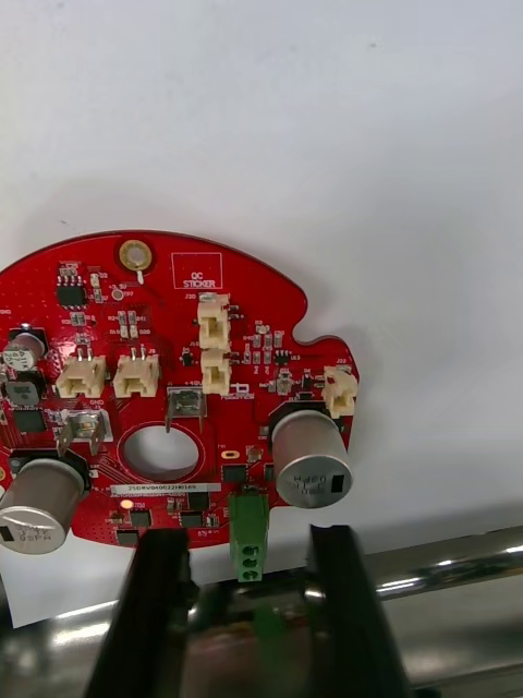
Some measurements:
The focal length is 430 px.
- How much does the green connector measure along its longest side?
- roughly 22mm
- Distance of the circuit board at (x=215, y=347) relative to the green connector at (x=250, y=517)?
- roughly 48mm
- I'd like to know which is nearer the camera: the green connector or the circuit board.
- the circuit board
